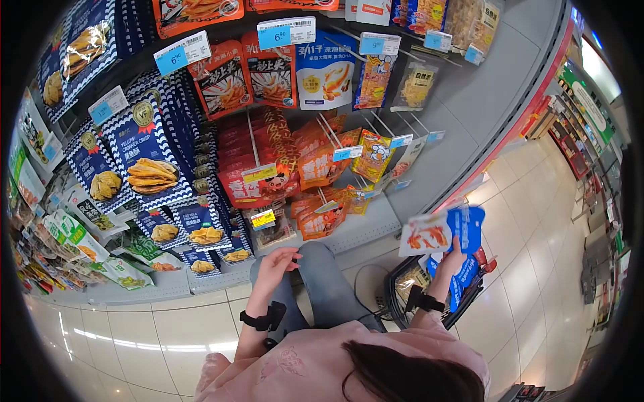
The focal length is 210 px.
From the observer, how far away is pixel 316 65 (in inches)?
19.00

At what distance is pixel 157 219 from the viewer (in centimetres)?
51.2

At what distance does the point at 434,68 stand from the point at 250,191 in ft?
2.363

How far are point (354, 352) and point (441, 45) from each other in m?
0.565

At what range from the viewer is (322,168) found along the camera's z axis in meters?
0.691

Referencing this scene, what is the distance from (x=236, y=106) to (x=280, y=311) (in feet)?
1.896

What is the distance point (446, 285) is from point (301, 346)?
0.349m

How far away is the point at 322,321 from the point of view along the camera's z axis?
1.756 ft

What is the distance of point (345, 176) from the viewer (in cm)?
117.1

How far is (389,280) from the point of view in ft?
2.254

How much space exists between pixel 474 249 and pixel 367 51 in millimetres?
505

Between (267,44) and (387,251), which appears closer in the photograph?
(267,44)

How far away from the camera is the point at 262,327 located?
33.6cm

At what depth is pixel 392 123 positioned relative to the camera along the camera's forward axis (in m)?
0.924

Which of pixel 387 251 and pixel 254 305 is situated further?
pixel 387 251

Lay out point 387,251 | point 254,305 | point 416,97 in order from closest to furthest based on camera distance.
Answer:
point 254,305 → point 416,97 → point 387,251

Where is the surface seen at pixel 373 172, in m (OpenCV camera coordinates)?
(0.208, -0.090, 0.809)

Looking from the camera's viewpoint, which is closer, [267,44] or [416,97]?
[267,44]

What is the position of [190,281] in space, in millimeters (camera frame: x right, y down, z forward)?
(-689, 454, 848)

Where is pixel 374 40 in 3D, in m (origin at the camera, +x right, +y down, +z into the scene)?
(0.086, -0.253, 0.258)

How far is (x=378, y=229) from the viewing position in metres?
1.070

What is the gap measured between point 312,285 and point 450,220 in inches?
17.55

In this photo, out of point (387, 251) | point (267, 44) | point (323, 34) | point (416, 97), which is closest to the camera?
point (267, 44)
